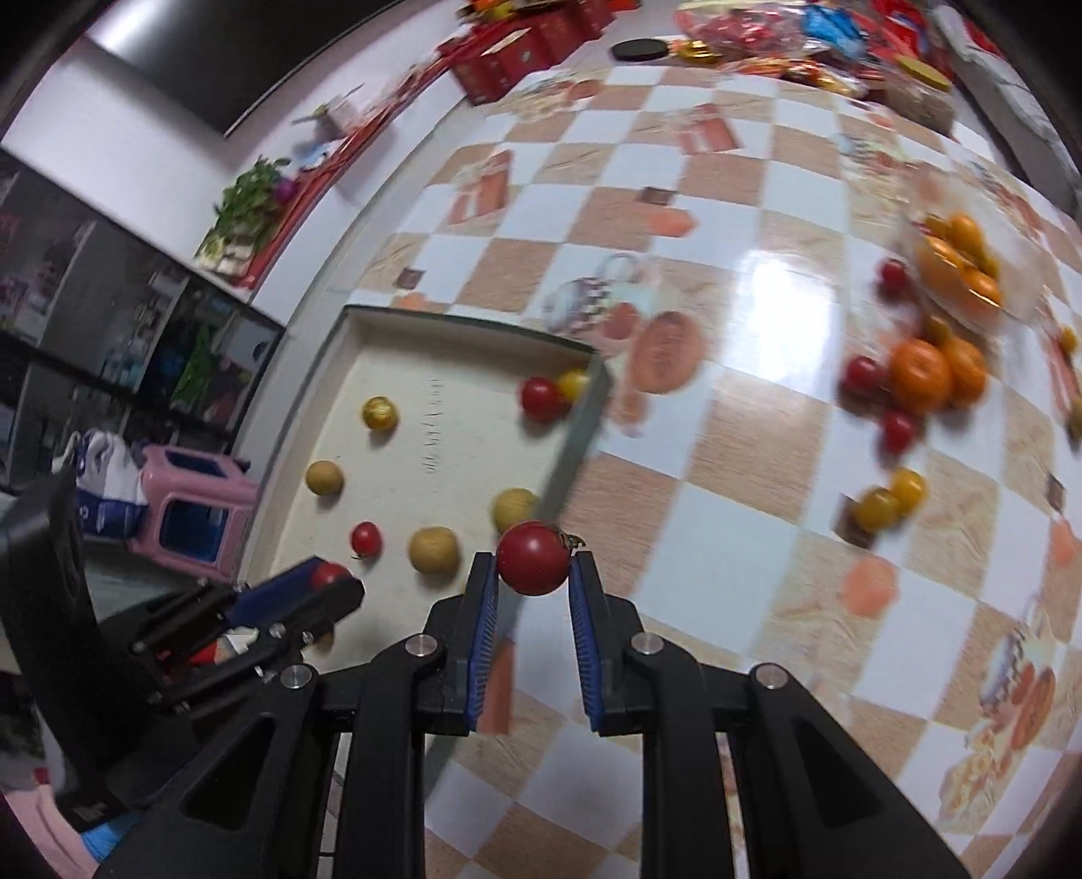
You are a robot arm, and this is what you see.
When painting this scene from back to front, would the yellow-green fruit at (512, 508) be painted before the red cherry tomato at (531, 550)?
yes
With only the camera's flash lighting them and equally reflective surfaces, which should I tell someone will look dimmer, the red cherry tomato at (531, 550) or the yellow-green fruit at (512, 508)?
the yellow-green fruit
